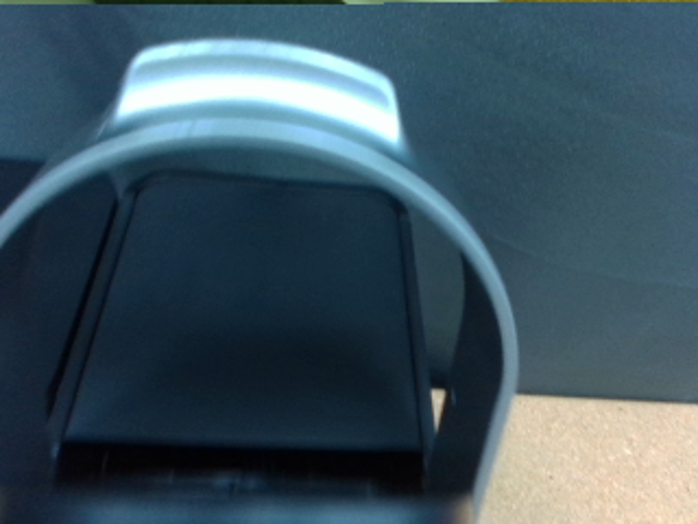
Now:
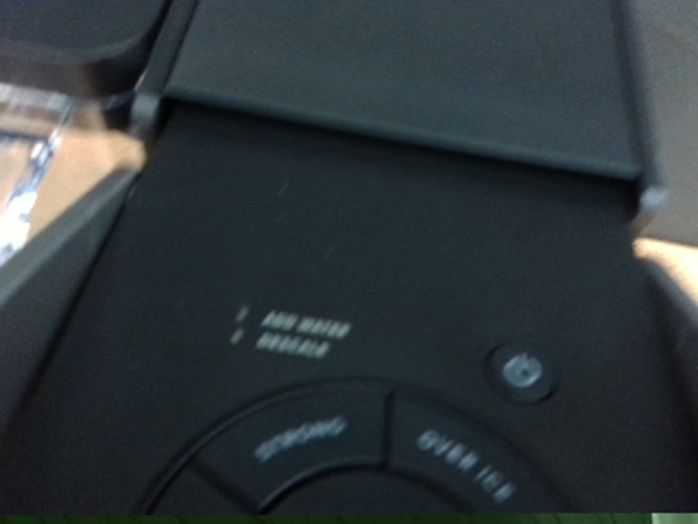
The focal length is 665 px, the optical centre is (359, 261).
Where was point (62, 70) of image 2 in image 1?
out of view
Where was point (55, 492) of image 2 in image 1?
out of view
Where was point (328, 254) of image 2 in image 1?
out of view
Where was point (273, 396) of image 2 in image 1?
out of view
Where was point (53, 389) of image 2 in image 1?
out of view
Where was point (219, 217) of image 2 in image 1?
out of view
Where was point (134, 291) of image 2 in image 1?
out of view
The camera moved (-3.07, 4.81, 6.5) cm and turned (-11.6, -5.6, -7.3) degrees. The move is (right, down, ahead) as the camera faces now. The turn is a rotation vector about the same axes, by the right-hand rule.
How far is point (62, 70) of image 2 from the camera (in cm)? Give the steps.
In image 1: out of view, so can't triangulate
Depth ≈ 16.7 cm
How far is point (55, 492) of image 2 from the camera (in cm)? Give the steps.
In image 1: out of view, so can't triangulate
Depth ≈ 9.6 cm
